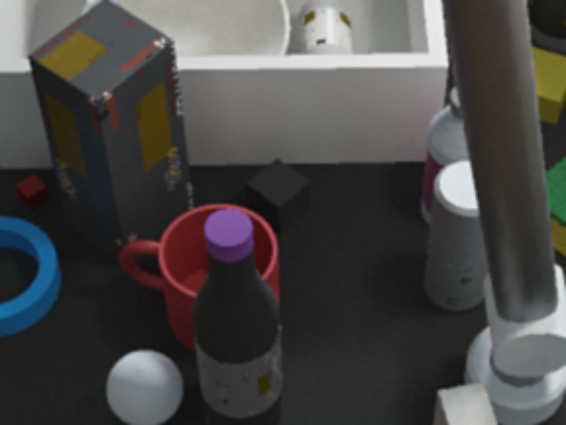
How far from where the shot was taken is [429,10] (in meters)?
1.157

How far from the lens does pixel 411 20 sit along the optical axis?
1.286 meters

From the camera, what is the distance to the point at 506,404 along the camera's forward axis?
1.023m

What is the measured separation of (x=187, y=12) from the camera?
127.1 centimetres

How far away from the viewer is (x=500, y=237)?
0.883 m

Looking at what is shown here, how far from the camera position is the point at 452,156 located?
108.5cm

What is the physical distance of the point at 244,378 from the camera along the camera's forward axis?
38.19 inches

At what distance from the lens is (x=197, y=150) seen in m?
1.198
